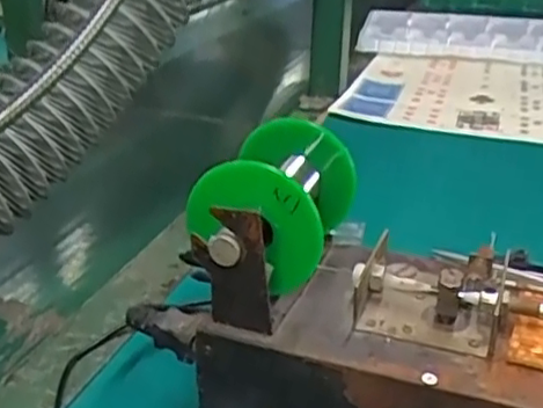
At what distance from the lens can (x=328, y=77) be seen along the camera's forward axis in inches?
36.22

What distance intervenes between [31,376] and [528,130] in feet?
2.00

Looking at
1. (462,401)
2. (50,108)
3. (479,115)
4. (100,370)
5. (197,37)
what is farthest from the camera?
(197,37)

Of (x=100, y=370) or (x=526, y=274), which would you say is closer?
(x=526, y=274)

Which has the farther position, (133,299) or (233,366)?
(133,299)

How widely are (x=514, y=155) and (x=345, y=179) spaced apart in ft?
1.58

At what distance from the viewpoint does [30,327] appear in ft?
1.55

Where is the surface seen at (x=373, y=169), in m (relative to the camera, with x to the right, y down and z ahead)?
(0.130, -0.044, 0.924)

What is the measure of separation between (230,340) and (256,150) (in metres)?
0.12

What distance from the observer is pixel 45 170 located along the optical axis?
0.48 metres

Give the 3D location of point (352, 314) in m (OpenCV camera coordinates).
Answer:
(0.039, 0.054, 0.350)

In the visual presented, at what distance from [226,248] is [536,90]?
2.364 ft

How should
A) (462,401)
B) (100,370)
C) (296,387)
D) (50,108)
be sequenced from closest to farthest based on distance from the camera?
1. (462,401)
2. (296,387)
3. (100,370)
4. (50,108)

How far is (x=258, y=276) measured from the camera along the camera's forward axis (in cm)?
32.8

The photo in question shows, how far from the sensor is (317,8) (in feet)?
2.72

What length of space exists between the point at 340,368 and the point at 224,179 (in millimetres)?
101

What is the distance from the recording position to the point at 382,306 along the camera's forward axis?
1.185 feet

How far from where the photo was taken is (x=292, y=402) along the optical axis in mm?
341

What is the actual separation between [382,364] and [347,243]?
0.372 ft

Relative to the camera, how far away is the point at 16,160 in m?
0.47

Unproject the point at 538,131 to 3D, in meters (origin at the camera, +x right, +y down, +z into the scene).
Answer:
(0.299, -0.081, 0.809)

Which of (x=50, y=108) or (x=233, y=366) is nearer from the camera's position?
(x=233, y=366)

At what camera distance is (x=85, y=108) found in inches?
19.39
